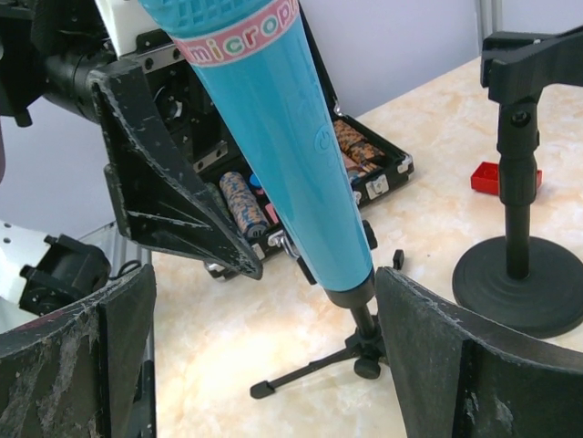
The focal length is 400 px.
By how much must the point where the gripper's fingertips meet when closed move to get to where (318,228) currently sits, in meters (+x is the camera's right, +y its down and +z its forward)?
(0.021, -0.018, 0.014)

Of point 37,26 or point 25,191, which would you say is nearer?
point 37,26

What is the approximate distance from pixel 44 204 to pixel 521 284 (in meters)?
0.724

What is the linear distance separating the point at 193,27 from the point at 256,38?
0.016 metres

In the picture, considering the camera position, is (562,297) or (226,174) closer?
(562,297)

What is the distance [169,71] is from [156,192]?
0.233 ft

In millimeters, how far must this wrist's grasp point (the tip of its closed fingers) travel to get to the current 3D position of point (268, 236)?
341

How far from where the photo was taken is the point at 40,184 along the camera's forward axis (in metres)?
0.658

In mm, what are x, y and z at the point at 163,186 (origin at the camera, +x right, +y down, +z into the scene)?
(-67, -17, 204)

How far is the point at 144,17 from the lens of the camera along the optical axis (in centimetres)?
19.5

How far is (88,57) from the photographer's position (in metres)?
0.237

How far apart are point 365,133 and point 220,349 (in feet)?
1.197

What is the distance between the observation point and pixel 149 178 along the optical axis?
0.206m

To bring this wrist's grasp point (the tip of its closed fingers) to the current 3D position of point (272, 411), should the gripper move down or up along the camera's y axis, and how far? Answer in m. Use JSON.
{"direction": "down", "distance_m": 0.155}

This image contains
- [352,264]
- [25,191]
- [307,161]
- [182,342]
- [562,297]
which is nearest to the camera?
[307,161]

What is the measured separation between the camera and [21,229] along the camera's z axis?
0.397 metres

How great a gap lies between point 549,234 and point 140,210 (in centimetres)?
38.8

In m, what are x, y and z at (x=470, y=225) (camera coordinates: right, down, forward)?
(0.198, 0.008, 0.443)

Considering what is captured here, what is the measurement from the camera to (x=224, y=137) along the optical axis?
11.23 inches

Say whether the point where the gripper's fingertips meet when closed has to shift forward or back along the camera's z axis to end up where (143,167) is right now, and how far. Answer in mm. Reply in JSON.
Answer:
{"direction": "forward", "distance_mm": 53}

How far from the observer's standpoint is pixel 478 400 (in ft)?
0.250

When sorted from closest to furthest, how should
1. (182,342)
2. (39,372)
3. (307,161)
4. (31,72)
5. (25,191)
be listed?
(39,372) → (307,161) → (31,72) → (182,342) → (25,191)

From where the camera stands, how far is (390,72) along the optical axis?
74.3 centimetres

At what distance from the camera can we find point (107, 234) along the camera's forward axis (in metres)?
0.713

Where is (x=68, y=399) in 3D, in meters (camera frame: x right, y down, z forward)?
(-0.049, 0.039, 0.083)

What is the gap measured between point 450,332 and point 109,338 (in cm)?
8.6

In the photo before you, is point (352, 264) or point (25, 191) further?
point (25, 191)
